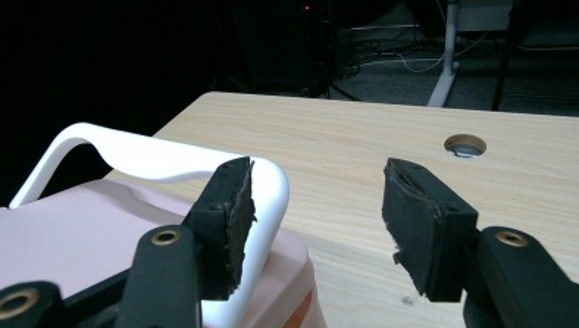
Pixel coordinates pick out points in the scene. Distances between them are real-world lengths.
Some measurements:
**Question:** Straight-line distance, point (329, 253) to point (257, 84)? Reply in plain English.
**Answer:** It comes to 1482 millimetres.

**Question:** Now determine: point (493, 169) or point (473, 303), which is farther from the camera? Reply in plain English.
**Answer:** Point (493, 169) is further away.

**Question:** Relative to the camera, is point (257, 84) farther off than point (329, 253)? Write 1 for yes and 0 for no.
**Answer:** 1

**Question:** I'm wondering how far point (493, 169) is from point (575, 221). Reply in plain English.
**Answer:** Somewhere around 93 millimetres.

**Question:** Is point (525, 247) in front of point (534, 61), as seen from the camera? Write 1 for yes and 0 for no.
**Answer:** 1

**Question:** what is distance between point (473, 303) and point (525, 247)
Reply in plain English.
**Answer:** Straight line: 16 millimetres.

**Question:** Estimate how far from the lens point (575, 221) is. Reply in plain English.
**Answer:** Point (575, 221) sits about 309 millimetres away.

